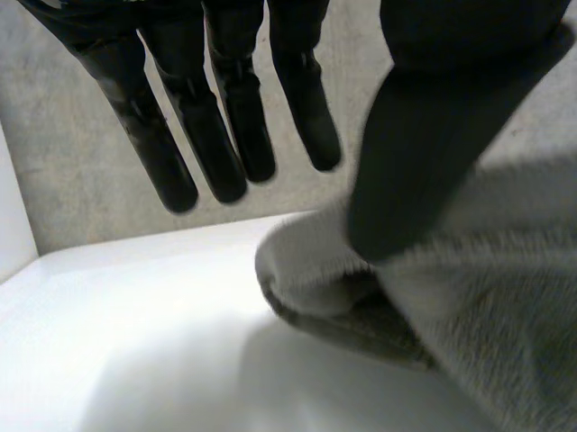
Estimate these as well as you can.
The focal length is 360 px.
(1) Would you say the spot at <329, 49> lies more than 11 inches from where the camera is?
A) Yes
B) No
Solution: A) Yes
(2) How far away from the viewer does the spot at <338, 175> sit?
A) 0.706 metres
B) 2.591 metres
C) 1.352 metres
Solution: A) 0.706 metres
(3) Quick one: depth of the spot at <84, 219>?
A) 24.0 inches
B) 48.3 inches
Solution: A) 24.0 inches
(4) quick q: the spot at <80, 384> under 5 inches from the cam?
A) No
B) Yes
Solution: A) No
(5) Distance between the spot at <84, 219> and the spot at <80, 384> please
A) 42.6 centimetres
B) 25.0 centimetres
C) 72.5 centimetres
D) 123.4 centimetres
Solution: A) 42.6 centimetres
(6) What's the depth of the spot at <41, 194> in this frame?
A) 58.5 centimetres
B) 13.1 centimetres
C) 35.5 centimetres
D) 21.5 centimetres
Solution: A) 58.5 centimetres
